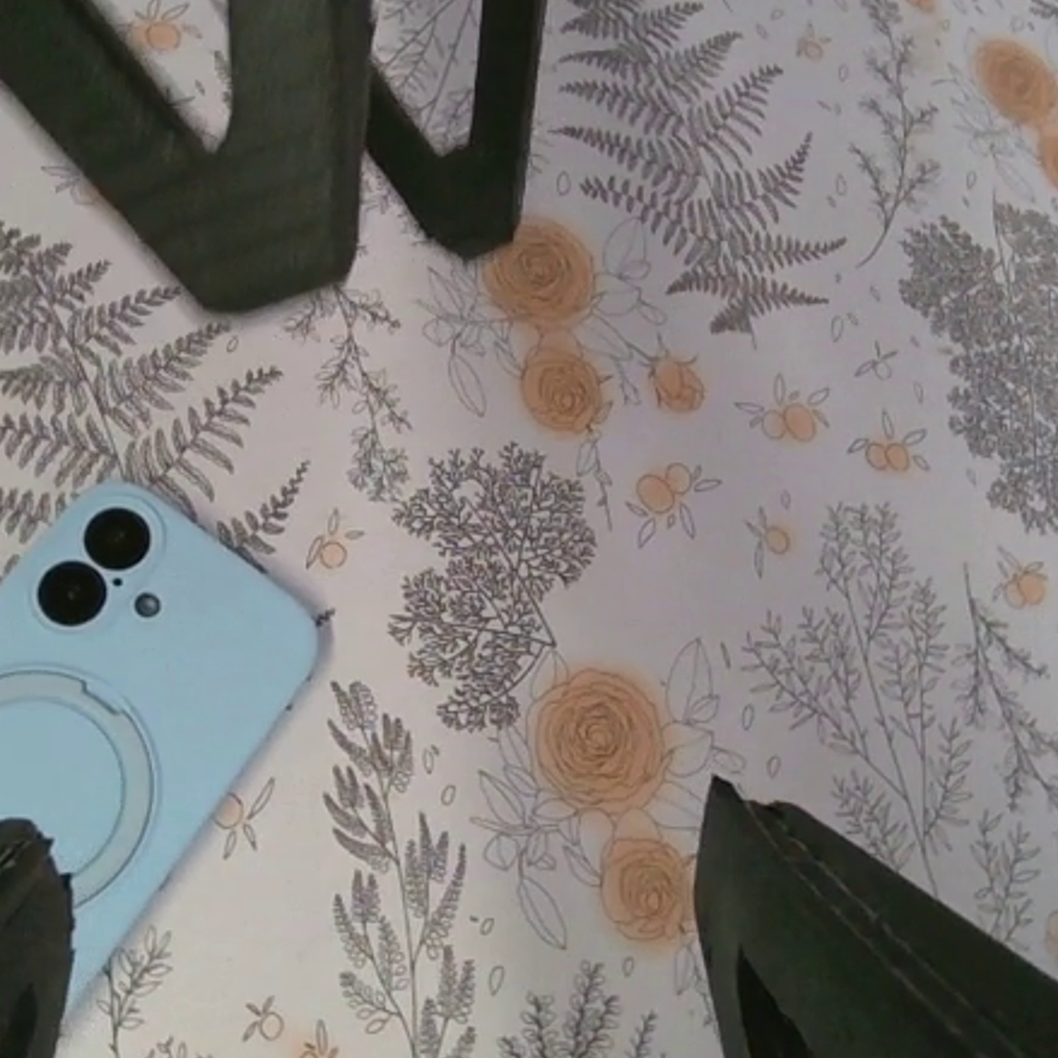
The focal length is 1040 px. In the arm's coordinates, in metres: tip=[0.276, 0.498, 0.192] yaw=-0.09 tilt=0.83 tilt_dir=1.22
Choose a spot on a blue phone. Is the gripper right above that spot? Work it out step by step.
Blue phone: at (83, 721)
Spot straight below the gripper: (216, 875)
Error right in the image ~ -0.035 m
Error up in the image ~ 0.035 m
Image right, in the arm's axes = (cos(yaw), sin(yaw)) = (cos(-0.09), sin(-0.09)) = (0.996, -0.090)
Image up, in the arm's axes = (-sin(yaw), cos(yaw)) = (0.090, 0.996)
Move = error right * image right + error up * image up = -0.035 * (0.996, -0.090) + 0.035 * (0.090, 0.996) = (-0.032, 0.038) m
New position = tip + move = (0.276, 0.498) + (-0.032, 0.038) = (0.244, 0.536) m
Distance to move = sqrt((-0.032)**2 + 0.038**2) = 0.050 m
Lined up (within 0.02 m)? 0.050 >= 0.02, so no
